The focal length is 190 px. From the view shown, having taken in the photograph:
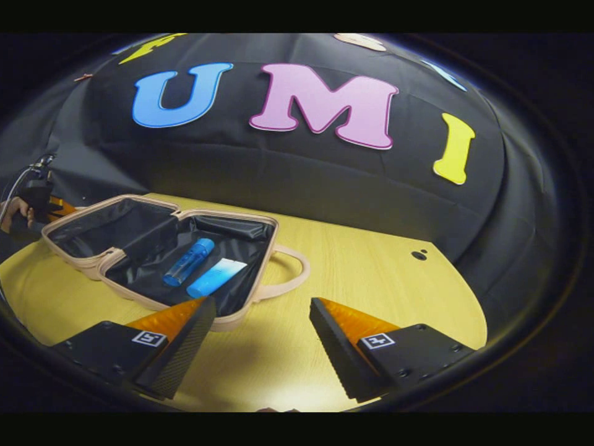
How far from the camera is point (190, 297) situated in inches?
9.68

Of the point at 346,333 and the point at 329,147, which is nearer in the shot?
the point at 346,333

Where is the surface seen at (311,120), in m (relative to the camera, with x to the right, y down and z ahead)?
(0.053, -0.297, 0.404)

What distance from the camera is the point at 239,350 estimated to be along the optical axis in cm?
17.5

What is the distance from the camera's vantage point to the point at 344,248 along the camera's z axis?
47.3 cm

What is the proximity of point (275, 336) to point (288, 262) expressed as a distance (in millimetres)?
192

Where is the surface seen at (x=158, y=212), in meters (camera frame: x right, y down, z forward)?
(-0.343, -0.038, 0.377)

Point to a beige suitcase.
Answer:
(236,319)

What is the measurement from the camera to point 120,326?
45 mm

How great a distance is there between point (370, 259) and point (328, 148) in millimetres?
340

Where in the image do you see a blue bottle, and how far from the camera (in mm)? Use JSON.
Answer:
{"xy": [188, 261], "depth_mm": 299}

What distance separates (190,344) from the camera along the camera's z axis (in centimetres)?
6.7

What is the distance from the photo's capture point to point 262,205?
0.596 metres

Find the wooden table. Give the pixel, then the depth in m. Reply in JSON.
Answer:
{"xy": [372, 272], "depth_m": 0.395}

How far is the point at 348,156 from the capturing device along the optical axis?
46.1cm

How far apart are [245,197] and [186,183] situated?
225mm

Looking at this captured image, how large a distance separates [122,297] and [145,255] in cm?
11.3

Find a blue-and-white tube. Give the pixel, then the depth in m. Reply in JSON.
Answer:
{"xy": [216, 277], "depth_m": 0.295}

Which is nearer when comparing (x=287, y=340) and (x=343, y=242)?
(x=287, y=340)

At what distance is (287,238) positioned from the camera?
0.465 metres

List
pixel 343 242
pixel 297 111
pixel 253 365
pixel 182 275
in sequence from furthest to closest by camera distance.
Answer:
pixel 343 242, pixel 297 111, pixel 182 275, pixel 253 365
